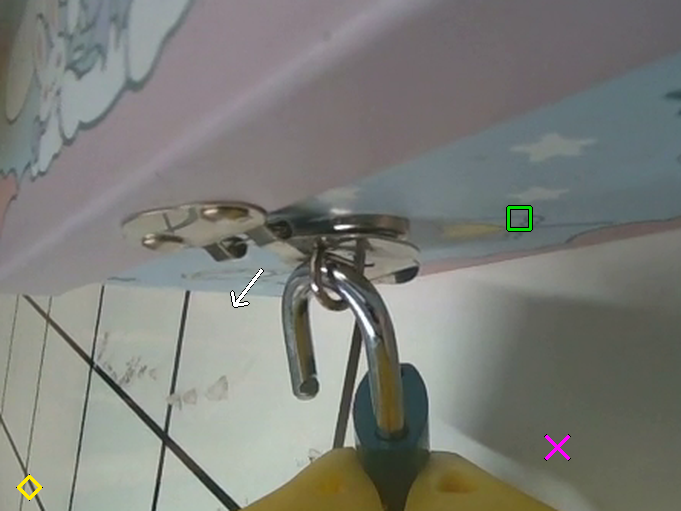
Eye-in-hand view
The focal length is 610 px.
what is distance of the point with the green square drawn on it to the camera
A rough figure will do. 76 millimeters
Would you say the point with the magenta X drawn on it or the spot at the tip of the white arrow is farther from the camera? the spot at the tip of the white arrow
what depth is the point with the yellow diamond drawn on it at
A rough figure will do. 378 millimeters
